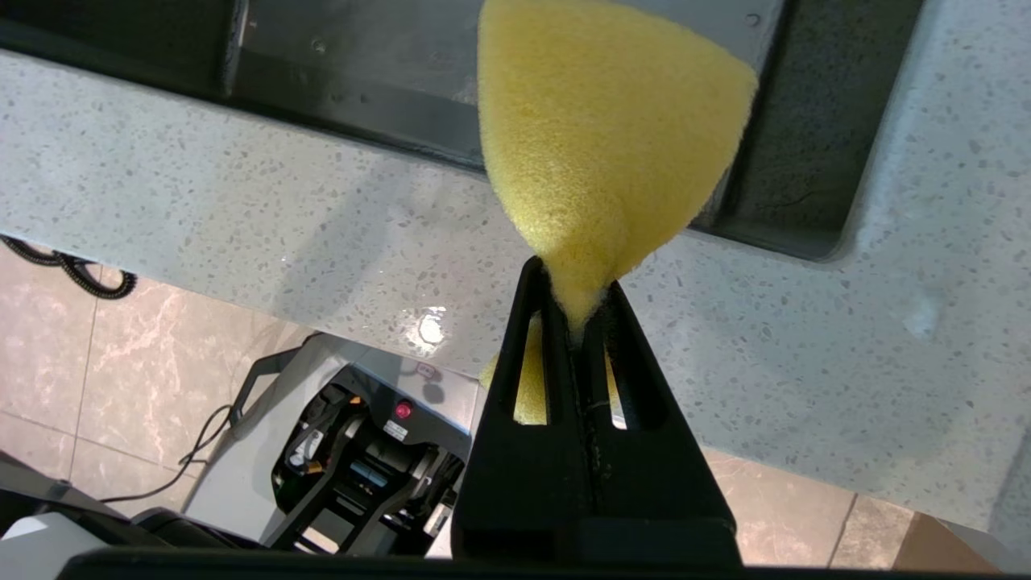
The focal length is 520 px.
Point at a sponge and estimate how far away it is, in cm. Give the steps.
Position in the image: (617, 93)
Opposite edges: (486, 166), (726, 166)
Size in pixels = 726 − 486 = 240 px
Real size ≈ 5.4 cm
Depth = focal length × real size ÷ size in pixels = 520 × 5.4 ÷ 240 = 11.7 cm
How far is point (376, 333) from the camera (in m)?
0.278
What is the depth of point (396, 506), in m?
0.989
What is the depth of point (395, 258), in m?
0.272
